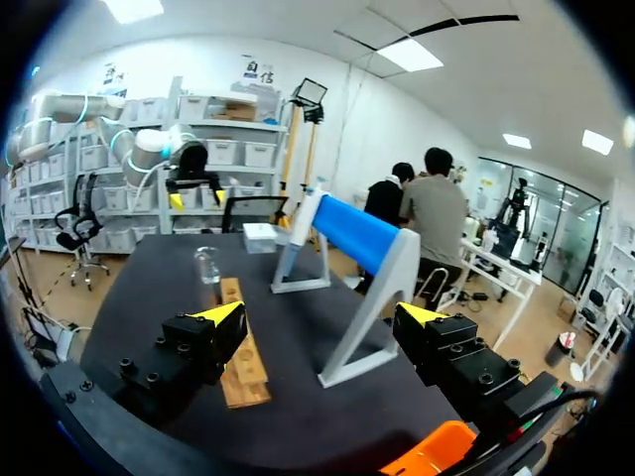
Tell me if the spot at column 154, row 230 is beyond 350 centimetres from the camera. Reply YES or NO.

NO

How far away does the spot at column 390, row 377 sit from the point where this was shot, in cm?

30 centimetres

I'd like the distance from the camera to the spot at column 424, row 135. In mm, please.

3218 millimetres

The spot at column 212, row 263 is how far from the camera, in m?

0.47 metres

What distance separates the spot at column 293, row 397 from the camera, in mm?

251 millimetres

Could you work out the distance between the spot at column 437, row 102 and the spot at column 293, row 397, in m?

4.10 metres

